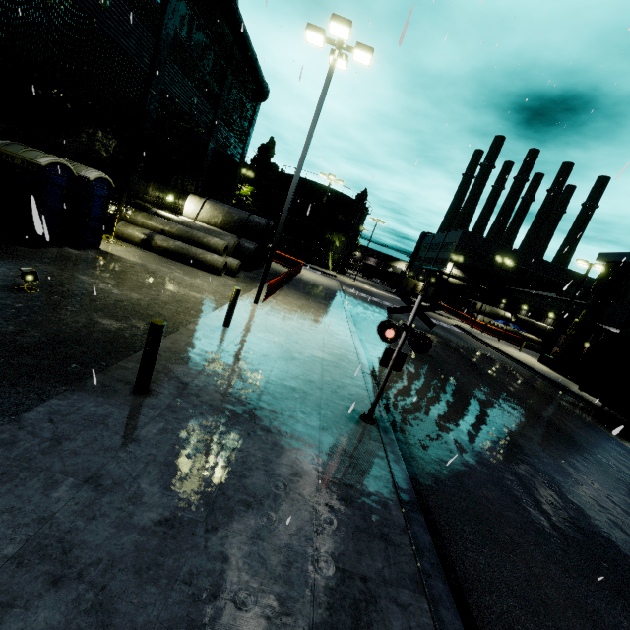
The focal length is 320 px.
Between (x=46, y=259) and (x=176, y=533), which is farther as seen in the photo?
(x=46, y=259)

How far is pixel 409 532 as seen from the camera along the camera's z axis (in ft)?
13.5

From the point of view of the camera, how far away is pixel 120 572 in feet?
8.59

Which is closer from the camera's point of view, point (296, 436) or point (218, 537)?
point (218, 537)

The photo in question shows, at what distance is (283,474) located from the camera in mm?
4324

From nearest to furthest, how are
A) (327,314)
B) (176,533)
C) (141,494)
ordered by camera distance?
(176,533), (141,494), (327,314)

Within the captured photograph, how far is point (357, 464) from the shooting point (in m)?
5.14

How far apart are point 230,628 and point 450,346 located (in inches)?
860

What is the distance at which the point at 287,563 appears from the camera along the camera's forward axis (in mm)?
3180

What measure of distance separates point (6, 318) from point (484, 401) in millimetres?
14201

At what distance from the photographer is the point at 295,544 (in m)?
3.40

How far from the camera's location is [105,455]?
364 centimetres

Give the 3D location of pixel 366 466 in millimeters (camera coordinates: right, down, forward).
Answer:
(849, 2481, 5172)

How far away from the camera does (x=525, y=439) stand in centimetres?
971

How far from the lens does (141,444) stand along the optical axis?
3.97 meters

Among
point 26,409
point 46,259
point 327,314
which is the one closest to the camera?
point 26,409

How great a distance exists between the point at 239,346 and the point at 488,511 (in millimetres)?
6248

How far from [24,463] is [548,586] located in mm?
6802

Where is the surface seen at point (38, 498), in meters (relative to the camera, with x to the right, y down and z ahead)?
(-2.58, 1.71, 2.94)

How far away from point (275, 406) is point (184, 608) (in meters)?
3.49

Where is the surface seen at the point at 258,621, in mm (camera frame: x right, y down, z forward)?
(-472, 2557, 2627)

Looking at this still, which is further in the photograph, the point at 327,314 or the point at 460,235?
the point at 460,235

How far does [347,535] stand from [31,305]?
755 cm
